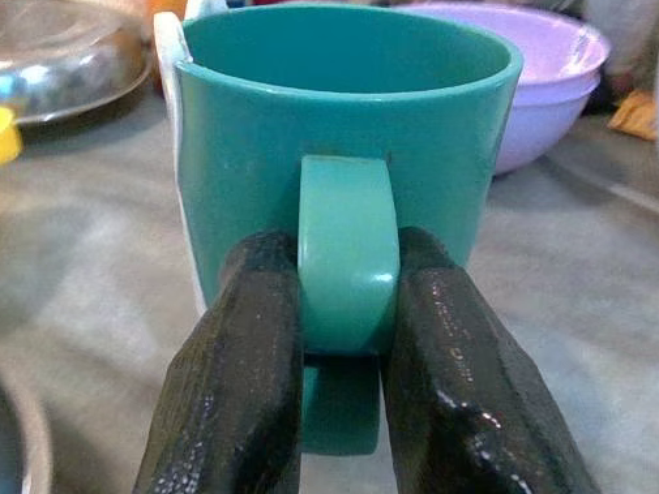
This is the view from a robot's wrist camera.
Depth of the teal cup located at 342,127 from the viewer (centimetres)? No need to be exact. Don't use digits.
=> Nine centimetres.
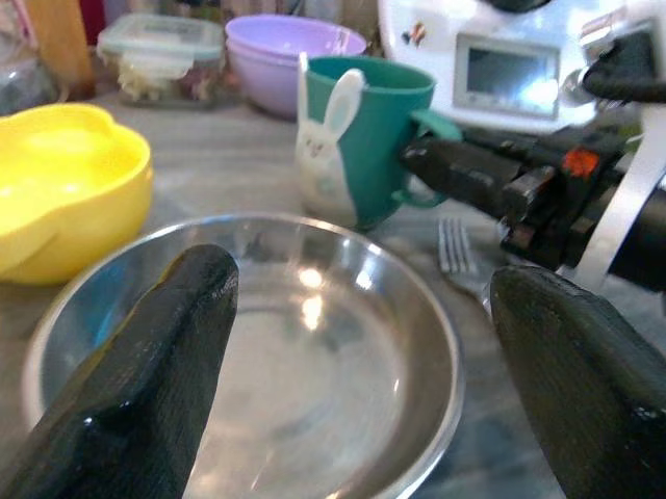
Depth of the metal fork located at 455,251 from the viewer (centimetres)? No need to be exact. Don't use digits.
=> Twenty-eight centimetres.
